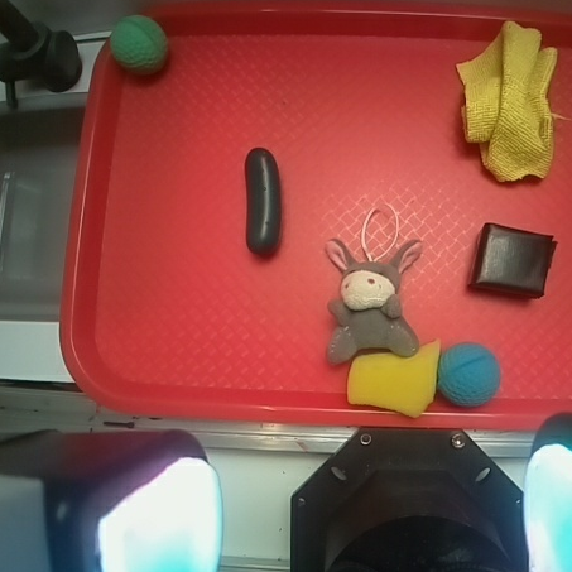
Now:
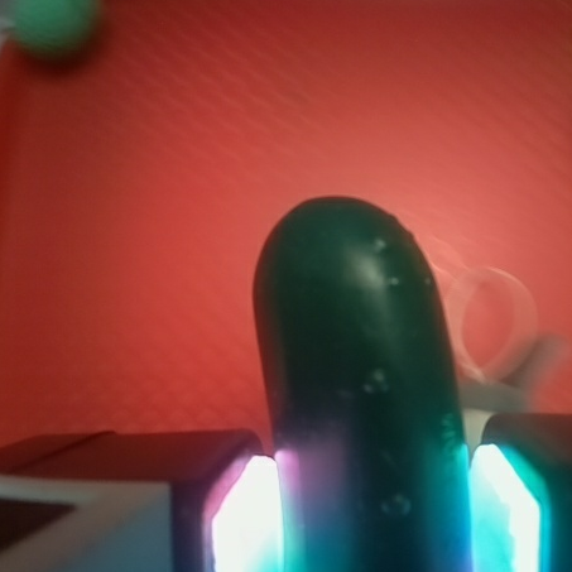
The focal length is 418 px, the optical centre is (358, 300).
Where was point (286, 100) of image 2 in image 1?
[276, 105]
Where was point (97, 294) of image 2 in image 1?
[165, 211]
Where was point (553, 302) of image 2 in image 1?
[422, 225]
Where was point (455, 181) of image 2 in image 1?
[370, 154]
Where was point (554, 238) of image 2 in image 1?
[426, 189]
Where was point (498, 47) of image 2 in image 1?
[403, 75]
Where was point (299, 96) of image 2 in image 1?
[284, 103]
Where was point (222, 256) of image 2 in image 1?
[237, 193]
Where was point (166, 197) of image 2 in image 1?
[206, 158]
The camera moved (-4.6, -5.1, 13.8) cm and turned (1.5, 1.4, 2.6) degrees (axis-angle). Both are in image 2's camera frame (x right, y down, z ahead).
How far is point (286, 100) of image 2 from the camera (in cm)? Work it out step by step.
In image 1: (276, 105)
Lens distortion: small
Without the rotation = (276, 105) rotated by (-1.5, -1.4, -2.6) degrees = (258, 121)
Parallax in x = 258 - 286 = -28 px
Pixels from centre = 258 - 358 = -100 px
Depth = (focal length · move right - pixels from centre · move ahead) / parallax = (418 · (-4.6) - (-100) · 13.8) / (-28) = (-1922.8 - (-1380)) / (-28) = -542.8 / (-28) = 19.4 cm
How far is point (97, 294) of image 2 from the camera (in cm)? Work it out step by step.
In image 1: (165, 211)
Lens distortion: too large to triangulate
Depth by eye ≈ 17.7 cm
